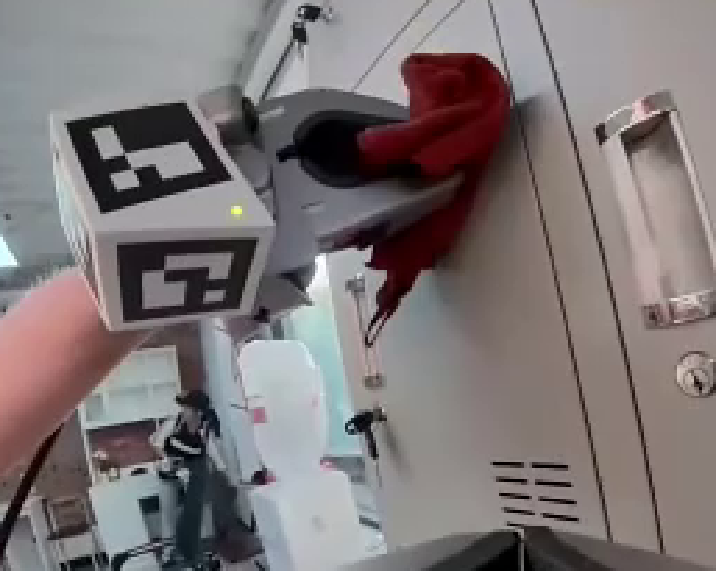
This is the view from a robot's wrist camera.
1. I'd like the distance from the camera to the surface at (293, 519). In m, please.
In camera coordinates, the surface at (293, 519) has a depth of 1.326 m.
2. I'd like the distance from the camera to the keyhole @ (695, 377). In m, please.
In camera coordinates, the keyhole @ (695, 377) has a depth of 0.136 m.
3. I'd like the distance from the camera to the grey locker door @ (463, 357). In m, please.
In camera coordinates, the grey locker door @ (463, 357) has a depth of 0.277 m.
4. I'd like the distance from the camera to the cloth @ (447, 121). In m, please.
In camera coordinates, the cloth @ (447, 121) has a depth of 0.205 m.
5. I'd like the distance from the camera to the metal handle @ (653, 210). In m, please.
In camera coordinates, the metal handle @ (653, 210) has a depth of 0.153 m.
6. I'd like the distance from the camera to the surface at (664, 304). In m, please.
In camera coordinates, the surface at (664, 304) has a depth of 0.149 m.
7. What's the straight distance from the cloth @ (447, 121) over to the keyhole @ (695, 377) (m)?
As the crow flies, the cloth @ (447, 121) to the keyhole @ (695, 377) is 0.171 m.
